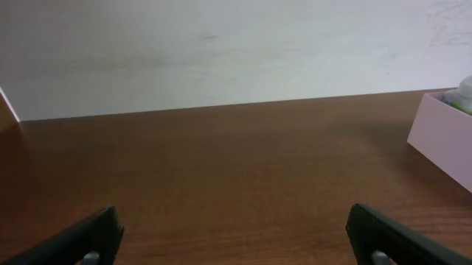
Relative to my fingers, the container at pixel (x=441, y=132) is on my right.
In the pointing direction, the distance still to close between the jaws and the container at pixel (x=441, y=132) is 9.9 inches.
